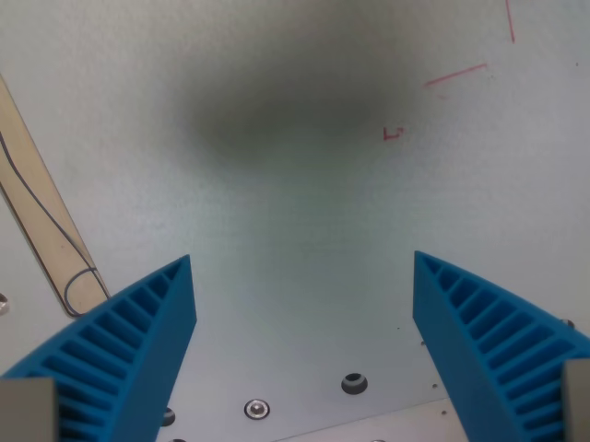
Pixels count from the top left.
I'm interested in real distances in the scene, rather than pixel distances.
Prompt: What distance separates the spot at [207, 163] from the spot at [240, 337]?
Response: 12.4 centimetres.

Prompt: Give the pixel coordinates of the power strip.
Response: The camera can't see the power strip from here.

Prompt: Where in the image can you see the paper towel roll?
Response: I can't see the paper towel roll here.

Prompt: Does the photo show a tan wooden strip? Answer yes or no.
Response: Yes.

